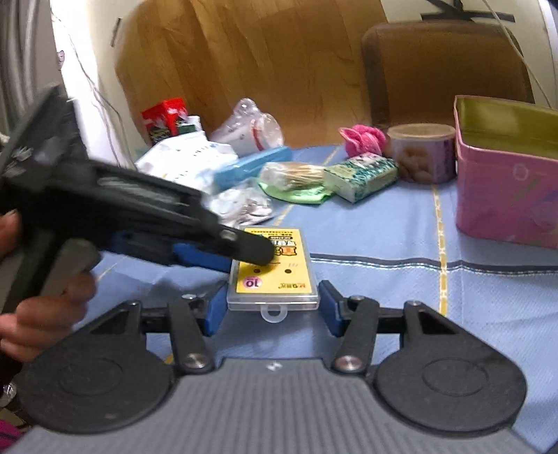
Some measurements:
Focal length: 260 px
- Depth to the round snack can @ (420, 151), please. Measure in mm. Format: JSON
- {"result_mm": 233}
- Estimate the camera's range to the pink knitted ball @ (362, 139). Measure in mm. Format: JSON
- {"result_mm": 327}
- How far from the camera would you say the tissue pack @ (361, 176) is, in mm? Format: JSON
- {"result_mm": 245}
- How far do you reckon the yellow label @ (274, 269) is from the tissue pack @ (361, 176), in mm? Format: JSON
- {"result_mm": 149}
